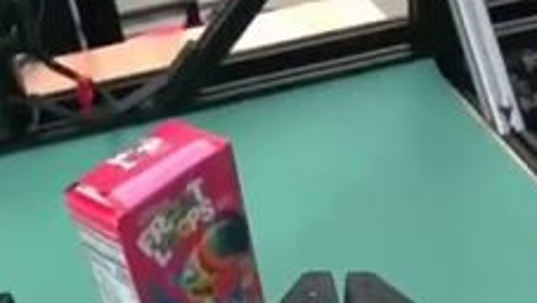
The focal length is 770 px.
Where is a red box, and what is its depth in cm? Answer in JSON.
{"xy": [154, 207], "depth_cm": 34.1}
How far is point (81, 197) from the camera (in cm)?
34.2
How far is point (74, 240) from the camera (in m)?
0.498
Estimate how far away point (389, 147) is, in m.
0.543
